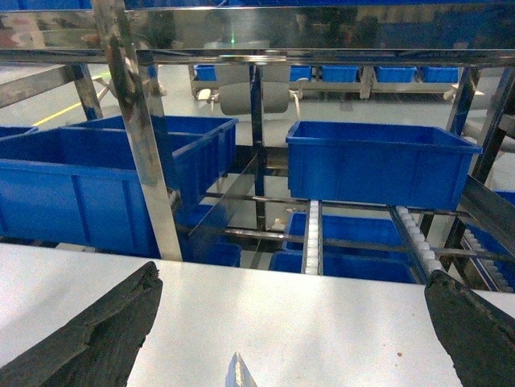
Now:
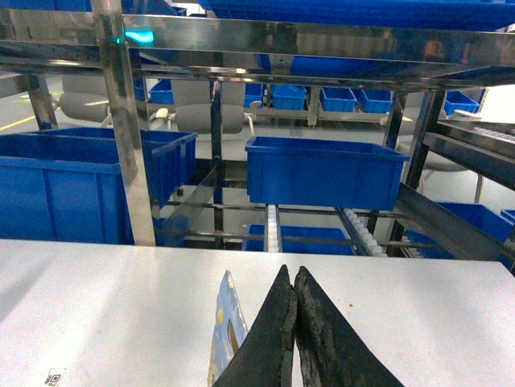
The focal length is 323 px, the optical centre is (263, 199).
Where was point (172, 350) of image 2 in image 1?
out of view
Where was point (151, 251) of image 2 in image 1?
[176, 268]
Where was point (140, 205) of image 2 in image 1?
[162, 220]
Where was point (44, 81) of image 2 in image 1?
[87, 70]
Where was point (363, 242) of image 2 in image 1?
[417, 252]
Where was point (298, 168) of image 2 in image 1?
[345, 161]
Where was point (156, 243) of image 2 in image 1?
[183, 257]
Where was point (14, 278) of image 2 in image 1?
[42, 293]
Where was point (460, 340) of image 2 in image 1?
out of view
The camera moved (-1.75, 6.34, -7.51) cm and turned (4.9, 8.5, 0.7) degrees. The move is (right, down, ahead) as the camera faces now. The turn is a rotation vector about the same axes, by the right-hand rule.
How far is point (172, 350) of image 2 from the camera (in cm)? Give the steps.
Match in image 1: out of view, so can't triangulate
Depth ≈ 38.6 cm
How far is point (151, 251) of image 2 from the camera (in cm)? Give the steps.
Match in image 1: (176, 268)
Lens distortion: small
Corrected for the turn = (176, 268) rotated by (-4.9, -8.5, -0.7) degrees = (120, 304)
Disparity in y = 304 − 251 = 53 px
Pixels from centre = 304 − 199 = 105 px
Depth = (focal length × move down − pixels from centre × move ahead) / disparity = (323 × 6.34 − 105 × (-7.51)) / 53 = (2047.82 − (-788.55)) / 53 = 2836.37 / 53 = 53.5 cm
